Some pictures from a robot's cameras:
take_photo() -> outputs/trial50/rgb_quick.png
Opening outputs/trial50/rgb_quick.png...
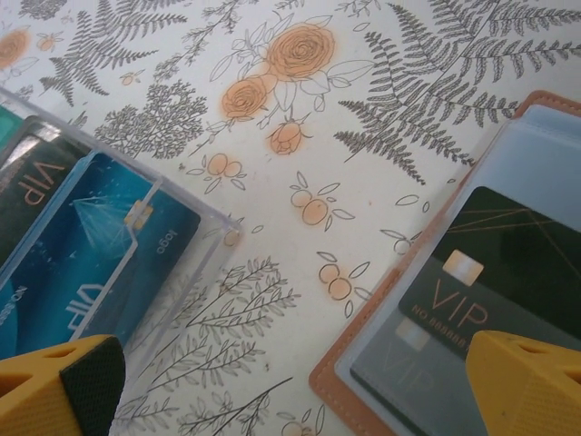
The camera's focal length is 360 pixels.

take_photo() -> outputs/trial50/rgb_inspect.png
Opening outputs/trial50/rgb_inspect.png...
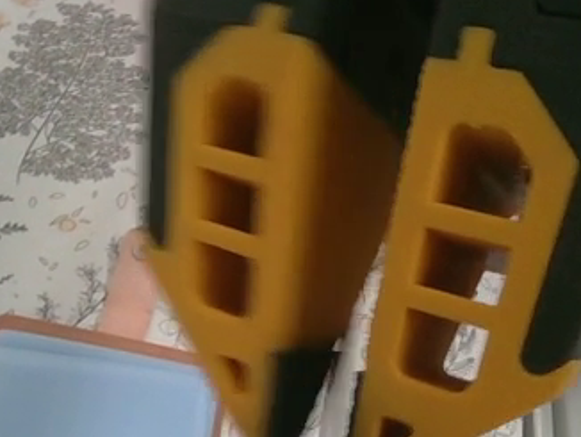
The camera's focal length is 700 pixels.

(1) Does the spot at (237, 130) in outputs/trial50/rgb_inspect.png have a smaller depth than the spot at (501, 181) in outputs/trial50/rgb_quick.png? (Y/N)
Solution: Y
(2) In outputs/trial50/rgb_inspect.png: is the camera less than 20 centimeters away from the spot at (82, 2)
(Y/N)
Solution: N
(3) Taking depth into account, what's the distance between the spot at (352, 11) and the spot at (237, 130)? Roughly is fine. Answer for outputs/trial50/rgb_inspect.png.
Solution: about 2 centimeters
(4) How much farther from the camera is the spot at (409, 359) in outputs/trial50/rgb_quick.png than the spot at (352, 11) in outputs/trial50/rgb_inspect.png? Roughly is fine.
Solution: 3 centimeters
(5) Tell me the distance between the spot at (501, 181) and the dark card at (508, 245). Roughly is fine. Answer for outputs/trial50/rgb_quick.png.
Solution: about 3 centimeters
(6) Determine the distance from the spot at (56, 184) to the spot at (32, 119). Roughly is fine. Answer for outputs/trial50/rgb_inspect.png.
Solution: about 5 centimeters
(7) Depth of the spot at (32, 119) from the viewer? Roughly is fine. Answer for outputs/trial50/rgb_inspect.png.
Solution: about 39 centimeters
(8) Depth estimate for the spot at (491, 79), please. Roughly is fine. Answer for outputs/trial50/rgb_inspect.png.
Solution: about 8 centimeters
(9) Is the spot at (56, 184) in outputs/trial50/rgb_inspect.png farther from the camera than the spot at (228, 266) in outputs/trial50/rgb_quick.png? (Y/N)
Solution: Y
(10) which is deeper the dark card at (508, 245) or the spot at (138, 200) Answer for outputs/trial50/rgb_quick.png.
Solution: the spot at (138, 200)
